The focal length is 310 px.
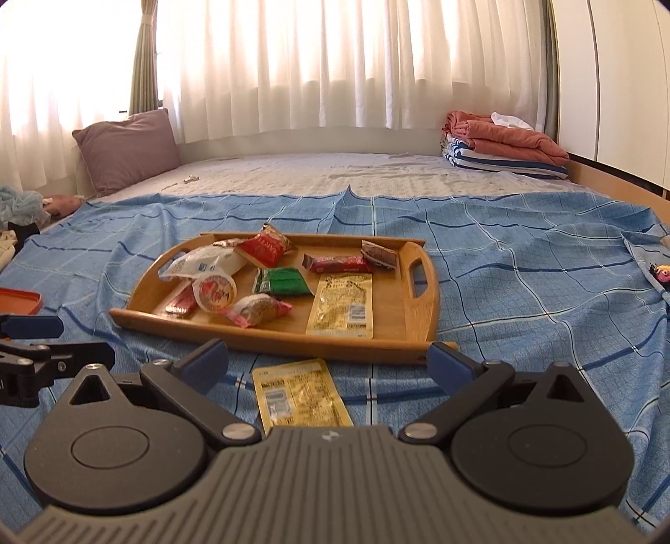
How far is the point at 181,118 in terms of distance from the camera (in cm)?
155.2

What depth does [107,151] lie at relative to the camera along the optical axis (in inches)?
44.48

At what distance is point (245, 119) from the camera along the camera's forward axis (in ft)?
5.051

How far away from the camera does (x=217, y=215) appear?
0.653m

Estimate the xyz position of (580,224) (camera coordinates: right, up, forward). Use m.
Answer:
(0.518, 0.090, 0.497)

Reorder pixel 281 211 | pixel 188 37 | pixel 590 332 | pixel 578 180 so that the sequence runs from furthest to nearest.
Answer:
pixel 188 37
pixel 578 180
pixel 281 211
pixel 590 332

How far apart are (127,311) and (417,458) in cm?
35.3

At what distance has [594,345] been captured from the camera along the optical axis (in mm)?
245

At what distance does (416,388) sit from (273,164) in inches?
51.02

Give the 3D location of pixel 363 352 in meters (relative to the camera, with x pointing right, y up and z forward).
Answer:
(0.027, -0.073, 0.261)

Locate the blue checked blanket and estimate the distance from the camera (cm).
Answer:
[524, 293], 34.7 cm

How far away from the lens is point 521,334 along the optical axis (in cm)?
28.3

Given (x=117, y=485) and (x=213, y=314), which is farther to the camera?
(x=213, y=314)

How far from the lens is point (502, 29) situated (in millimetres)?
1107

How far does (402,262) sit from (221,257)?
24.1 cm

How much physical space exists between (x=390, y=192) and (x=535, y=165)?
768mm

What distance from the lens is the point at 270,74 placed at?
1415 millimetres

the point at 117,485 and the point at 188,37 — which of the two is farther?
the point at 188,37
